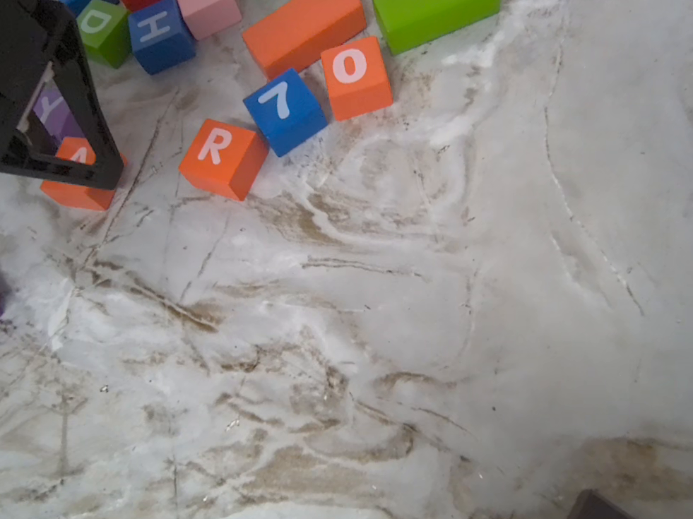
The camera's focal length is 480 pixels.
**If a robot misplaced the orange brick at column 353, row 65 onto the pink brick at column 207, row 3's location, which direction in the image fixes it, right or left?
Options: right | left**
right

**In a mirrored copy of this image, which would be further left, the orange brick at column 353, row 65 or the pink brick at column 207, row 3?
Options: the orange brick | the pink brick**
the orange brick

